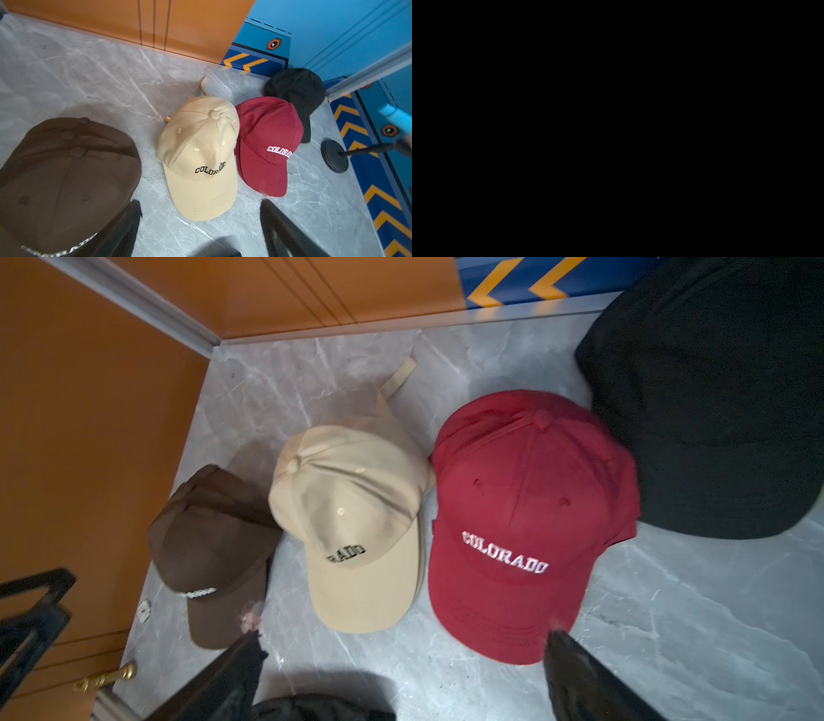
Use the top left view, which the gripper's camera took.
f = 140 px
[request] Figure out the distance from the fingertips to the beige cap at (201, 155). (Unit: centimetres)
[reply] 18.0 centimeters
